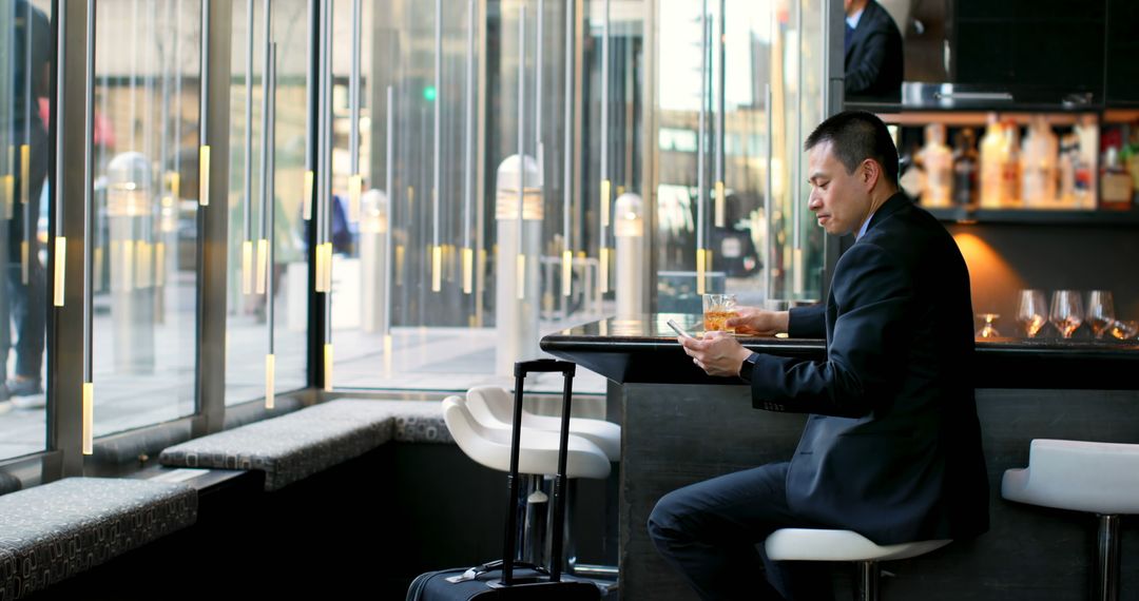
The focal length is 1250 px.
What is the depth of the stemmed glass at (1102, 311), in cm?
379.5
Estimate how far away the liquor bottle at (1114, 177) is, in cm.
499.6
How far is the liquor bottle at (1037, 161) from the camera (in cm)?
505.1
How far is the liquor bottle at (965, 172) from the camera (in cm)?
511.3
